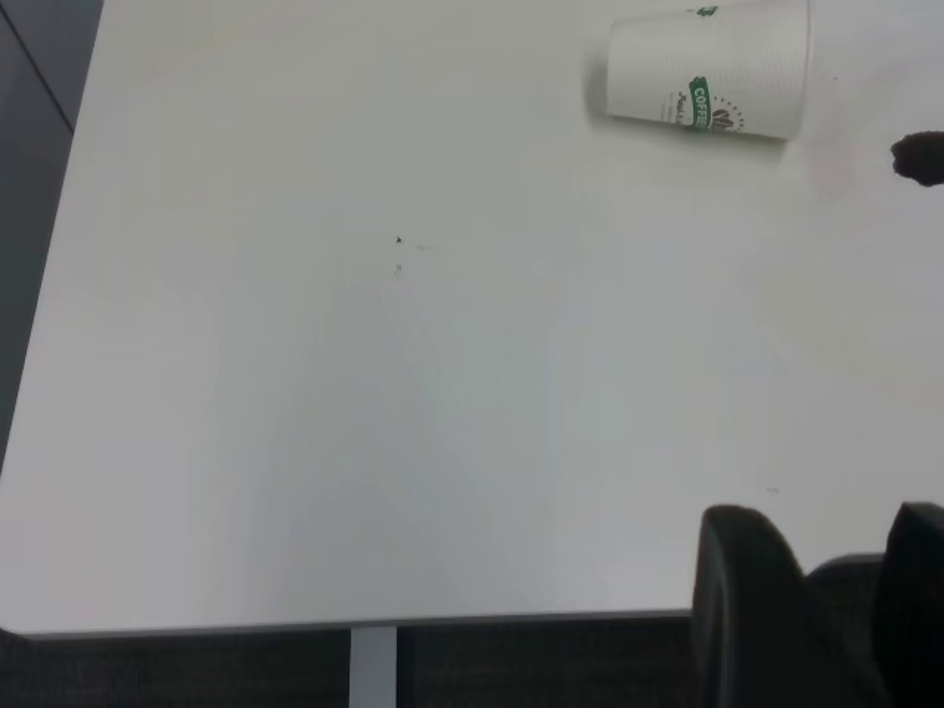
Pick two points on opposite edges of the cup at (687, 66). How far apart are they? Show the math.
Real size ≈ 11.7 cm
Endpoints: (605, 64), (805, 70)
Apparent size = √((805 - 605)² + (70 - 64)²) = 200 px
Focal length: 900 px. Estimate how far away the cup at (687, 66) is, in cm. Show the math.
Depth = focal length × real size / apparent size = 900 × 11.7 / 200 = 52.6 cm
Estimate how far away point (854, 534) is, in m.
0.462
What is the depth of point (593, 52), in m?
0.616
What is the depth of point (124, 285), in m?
0.530
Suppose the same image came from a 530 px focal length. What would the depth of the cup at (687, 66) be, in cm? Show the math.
Depth = focal length × real size / apparent size = 530 × 11.7 / 200 = 31.0 cm
